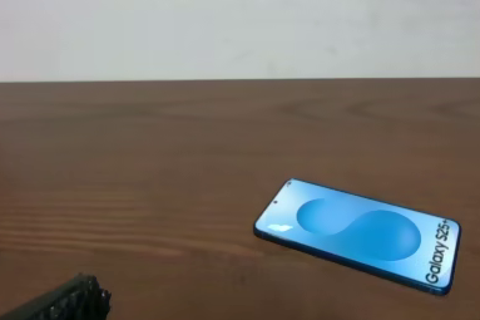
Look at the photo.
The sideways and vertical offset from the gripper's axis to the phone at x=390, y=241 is 7 cm to the right and 13 cm down.
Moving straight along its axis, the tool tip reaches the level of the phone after 19 cm.
